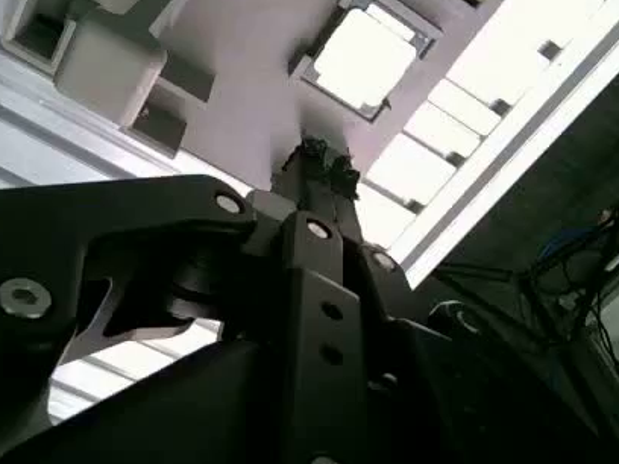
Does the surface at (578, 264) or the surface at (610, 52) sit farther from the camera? the surface at (578, 264)
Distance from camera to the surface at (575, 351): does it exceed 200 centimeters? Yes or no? no
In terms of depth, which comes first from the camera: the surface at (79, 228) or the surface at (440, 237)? the surface at (79, 228)
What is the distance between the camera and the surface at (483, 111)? approximately 36.1 centimeters
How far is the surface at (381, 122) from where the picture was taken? approximately 35.3 centimeters
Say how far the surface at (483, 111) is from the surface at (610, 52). approximately 7.4 centimeters
